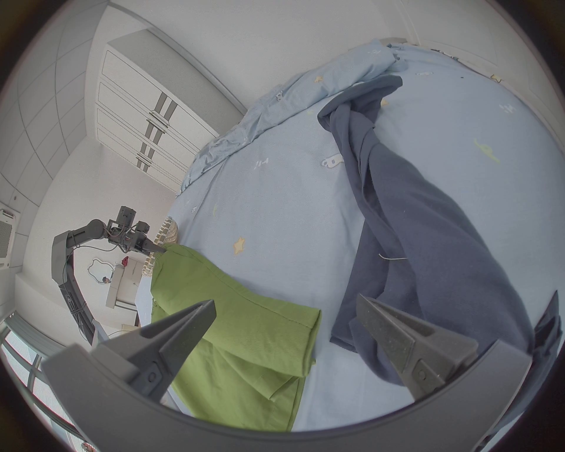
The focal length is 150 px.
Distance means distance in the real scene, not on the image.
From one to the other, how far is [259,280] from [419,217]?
20.6cm

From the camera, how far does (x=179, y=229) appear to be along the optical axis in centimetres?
63.1

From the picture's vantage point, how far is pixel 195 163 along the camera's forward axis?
2.900ft

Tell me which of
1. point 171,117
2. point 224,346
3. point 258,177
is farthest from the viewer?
point 171,117

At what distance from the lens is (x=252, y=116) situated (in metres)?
0.606

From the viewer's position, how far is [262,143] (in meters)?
0.480

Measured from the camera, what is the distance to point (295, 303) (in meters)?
0.169

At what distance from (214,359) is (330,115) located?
462 mm

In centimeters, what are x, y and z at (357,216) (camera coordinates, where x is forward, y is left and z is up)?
(17.3, -9.1, 1.2)

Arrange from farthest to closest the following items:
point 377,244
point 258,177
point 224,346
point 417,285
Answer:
point 258,177 > point 224,346 > point 377,244 > point 417,285

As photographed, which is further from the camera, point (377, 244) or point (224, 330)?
point (224, 330)

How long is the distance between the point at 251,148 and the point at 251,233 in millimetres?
392

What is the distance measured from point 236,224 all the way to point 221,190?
229 millimetres

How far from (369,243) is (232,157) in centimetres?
65.1

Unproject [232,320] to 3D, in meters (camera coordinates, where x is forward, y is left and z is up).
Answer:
(0.172, 0.064, -0.121)

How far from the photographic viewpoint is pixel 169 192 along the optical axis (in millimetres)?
2144

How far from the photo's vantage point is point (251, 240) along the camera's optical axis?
275mm

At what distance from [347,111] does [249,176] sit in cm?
29.0

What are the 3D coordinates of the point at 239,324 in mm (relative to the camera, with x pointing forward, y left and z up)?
(165, 52, -120)

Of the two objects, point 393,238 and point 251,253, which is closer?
point 393,238

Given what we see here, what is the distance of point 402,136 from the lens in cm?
17.8

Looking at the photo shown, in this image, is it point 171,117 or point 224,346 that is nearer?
point 224,346

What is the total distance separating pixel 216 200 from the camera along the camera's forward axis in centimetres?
47.9
